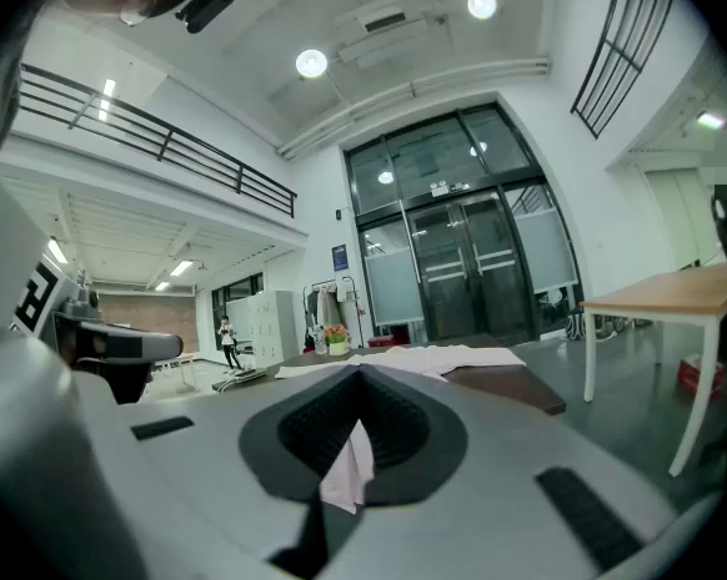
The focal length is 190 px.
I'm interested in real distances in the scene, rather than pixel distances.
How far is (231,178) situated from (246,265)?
2519 mm

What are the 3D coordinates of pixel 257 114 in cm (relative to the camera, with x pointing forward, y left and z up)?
(263.2, 220.4, 363.3)

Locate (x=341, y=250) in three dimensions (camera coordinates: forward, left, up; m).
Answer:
(3.263, 0.387, 0.708)

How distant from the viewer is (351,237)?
3195mm

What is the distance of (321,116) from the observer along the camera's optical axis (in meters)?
3.215

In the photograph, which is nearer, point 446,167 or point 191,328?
point 446,167

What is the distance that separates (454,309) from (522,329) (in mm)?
1124

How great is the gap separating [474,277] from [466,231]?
0.741 metres

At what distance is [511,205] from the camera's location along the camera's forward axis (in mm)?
2423

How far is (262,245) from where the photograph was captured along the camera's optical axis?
12.246ft

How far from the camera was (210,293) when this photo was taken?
550.2cm

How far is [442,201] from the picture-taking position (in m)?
2.818

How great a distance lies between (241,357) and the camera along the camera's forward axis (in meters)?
4.485

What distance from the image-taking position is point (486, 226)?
100.91 inches

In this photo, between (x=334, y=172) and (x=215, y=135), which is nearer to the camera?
(x=215, y=135)

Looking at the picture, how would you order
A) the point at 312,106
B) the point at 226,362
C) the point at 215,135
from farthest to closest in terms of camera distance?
1. the point at 226,362
2. the point at 312,106
3. the point at 215,135

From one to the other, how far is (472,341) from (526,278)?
2379 millimetres

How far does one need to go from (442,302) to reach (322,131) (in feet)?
13.671

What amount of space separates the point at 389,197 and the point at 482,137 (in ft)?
7.241

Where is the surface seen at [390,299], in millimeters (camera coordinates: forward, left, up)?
(3266, -469, -176)

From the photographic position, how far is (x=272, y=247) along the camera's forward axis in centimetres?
385.4

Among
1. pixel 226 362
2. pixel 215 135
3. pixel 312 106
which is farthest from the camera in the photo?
pixel 226 362
